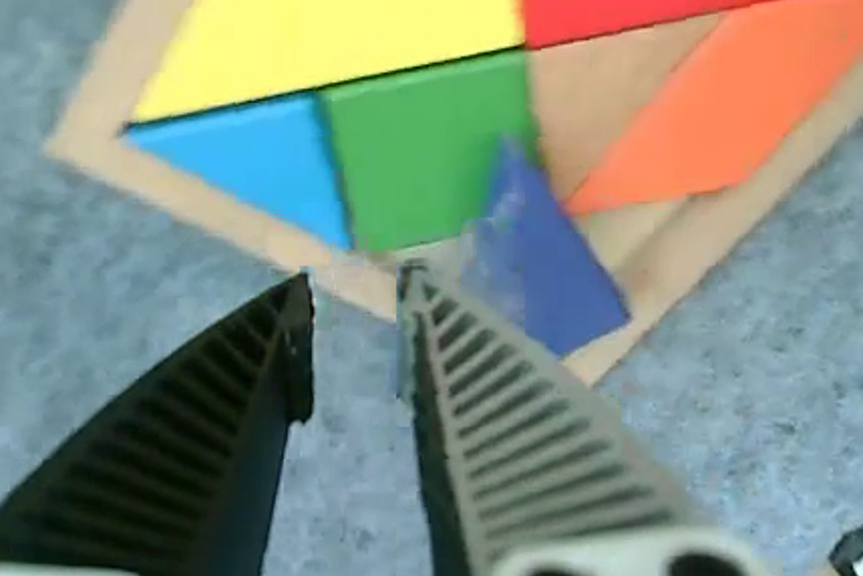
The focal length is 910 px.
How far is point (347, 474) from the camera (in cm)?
21.7
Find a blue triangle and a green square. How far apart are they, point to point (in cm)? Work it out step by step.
Blue triangle: at (258, 150), depth ≈ 16.2 cm
Green square: at (419, 133), depth ≈ 16.1 cm
Difference in the image plane ≈ 2.9 cm
Depth difference = 16.2 - 16.1 = 0.1 cm
Total distance = √(difference in the image plane² + depth difference²) = √(2.9² + 0.1²) = 2.9 cm
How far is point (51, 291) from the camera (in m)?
0.186
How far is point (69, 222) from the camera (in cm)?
17.8
